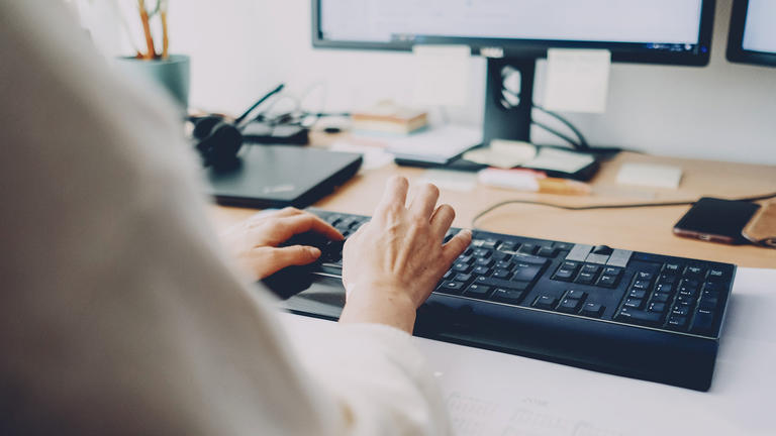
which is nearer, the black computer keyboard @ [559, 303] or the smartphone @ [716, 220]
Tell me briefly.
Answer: The black computer keyboard, by the look of it.
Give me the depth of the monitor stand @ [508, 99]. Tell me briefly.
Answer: Maybe 1.56 metres.
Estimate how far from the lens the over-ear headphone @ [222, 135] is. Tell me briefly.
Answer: Approximately 1.42 metres.
